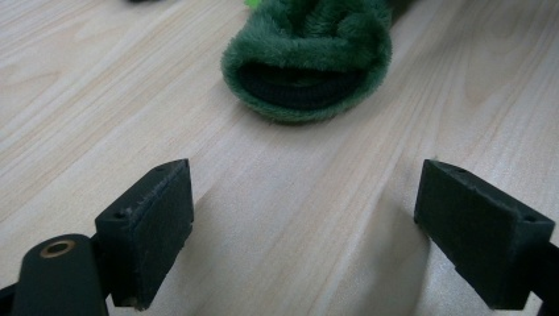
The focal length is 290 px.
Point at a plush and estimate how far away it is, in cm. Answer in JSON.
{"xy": [305, 61], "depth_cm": 10.8}
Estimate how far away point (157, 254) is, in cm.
6.4
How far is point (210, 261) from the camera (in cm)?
9.6
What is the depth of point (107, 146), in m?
0.117
